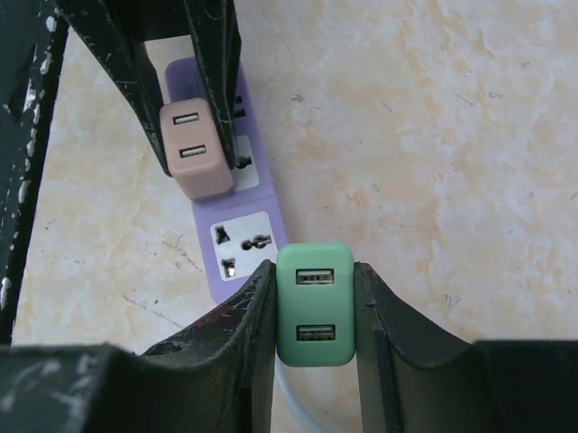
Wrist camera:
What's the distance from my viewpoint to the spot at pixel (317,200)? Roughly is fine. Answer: 27 cm
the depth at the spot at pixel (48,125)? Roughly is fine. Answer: 29 cm
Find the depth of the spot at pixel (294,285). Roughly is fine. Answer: 13 cm
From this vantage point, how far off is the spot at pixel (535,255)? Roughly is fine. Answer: 25 cm
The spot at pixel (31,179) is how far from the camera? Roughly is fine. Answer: 28 cm
